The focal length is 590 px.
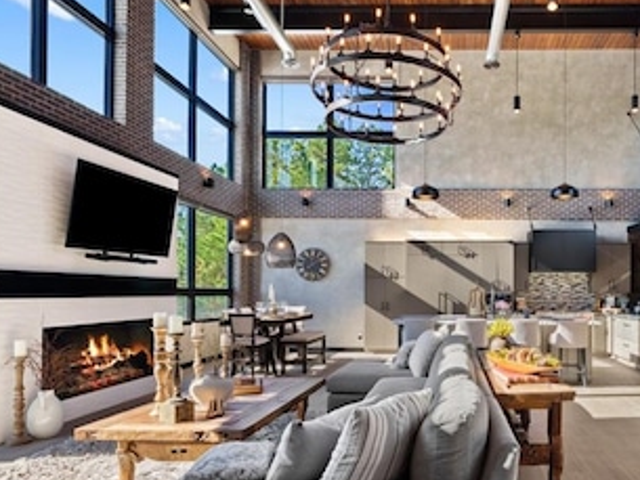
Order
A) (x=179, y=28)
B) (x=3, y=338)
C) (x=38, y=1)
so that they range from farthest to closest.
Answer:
1. (x=179, y=28)
2. (x=38, y=1)
3. (x=3, y=338)

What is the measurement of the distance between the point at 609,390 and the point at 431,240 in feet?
18.6

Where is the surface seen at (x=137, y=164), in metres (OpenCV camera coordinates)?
(-2.07, -0.86, 7.90)

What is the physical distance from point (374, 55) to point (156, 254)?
4333mm

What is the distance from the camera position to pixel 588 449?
4442 millimetres

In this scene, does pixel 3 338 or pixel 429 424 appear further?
pixel 3 338

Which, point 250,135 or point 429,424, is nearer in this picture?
point 429,424

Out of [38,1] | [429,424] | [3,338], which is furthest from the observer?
[38,1]

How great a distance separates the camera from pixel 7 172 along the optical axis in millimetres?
5912

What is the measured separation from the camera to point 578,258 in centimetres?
1106

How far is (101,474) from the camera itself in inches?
176

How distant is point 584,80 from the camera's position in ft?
37.6

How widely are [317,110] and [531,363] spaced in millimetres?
9691

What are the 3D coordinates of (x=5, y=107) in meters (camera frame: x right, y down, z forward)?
(-2.55, -1.08, 5.90)

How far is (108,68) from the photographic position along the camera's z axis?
27.9 feet

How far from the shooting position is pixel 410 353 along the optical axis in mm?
6128

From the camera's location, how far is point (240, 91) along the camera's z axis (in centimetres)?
1286

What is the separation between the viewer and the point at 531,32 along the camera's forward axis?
9.83 metres

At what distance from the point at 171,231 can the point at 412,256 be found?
5198mm

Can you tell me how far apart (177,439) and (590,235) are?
9855mm

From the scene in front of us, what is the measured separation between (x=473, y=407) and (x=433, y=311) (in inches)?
388

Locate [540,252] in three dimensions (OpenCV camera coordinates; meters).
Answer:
(4.48, 0.24, 11.25)
